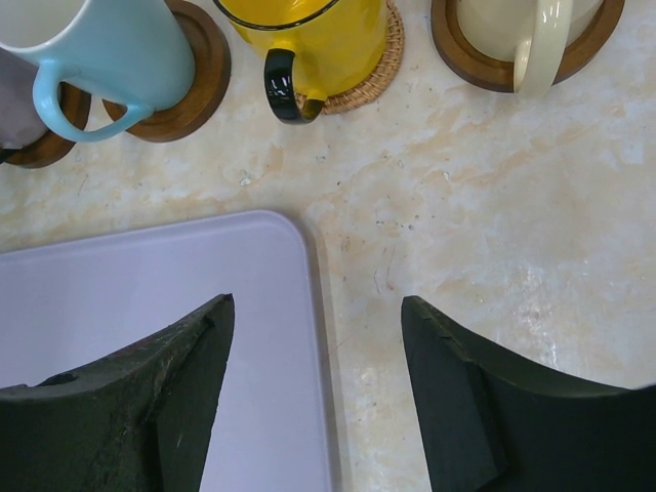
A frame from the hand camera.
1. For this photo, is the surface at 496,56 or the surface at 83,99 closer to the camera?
surface at 496,56
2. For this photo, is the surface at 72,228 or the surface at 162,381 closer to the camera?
surface at 162,381
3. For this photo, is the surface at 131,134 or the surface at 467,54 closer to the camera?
surface at 467,54
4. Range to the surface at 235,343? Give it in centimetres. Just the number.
27.7
